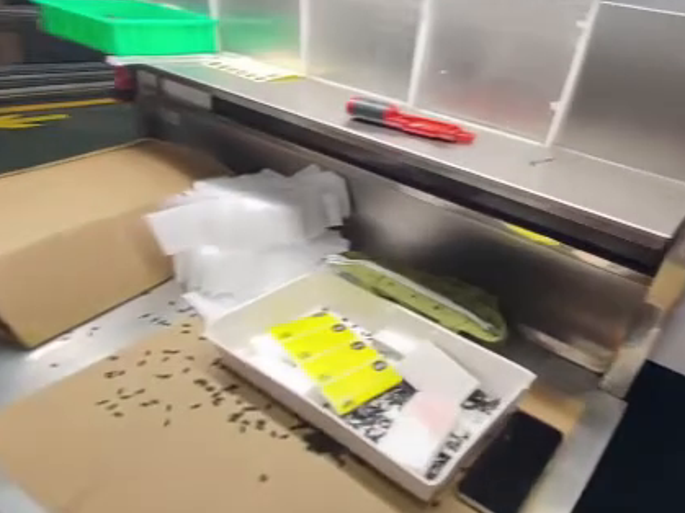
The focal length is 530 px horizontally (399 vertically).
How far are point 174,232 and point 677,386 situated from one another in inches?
30.39

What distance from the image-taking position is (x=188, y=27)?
2.819ft

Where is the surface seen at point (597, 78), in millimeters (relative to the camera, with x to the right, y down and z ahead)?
(272, -253, 506)

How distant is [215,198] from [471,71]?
493 millimetres

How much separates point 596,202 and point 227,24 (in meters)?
0.711

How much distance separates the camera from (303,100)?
85.5cm

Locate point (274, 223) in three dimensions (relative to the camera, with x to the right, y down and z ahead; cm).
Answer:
(-10.0, -7.1, 89.4)

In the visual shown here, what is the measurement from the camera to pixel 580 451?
2.198 ft

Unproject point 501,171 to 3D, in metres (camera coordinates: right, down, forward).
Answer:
(0.203, -0.142, 0.662)

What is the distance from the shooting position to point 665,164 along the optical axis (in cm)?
51.3

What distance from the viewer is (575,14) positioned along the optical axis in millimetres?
476

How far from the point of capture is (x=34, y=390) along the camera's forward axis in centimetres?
80.9

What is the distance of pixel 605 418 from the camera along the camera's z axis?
2.348ft

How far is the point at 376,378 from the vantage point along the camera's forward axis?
0.752m

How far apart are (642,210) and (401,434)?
1.447ft

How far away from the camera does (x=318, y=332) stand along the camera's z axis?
0.834 meters
